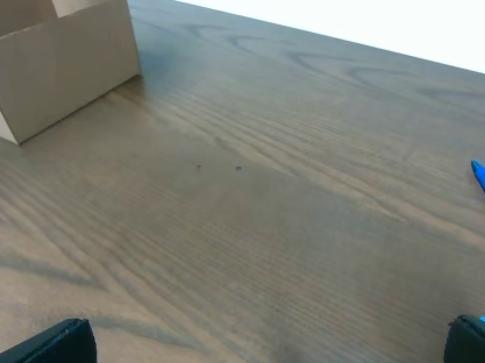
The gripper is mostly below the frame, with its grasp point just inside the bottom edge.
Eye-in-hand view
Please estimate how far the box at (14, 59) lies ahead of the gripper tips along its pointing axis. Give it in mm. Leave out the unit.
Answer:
297
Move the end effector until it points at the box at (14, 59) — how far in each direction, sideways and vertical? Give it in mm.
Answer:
233 left and 52 up
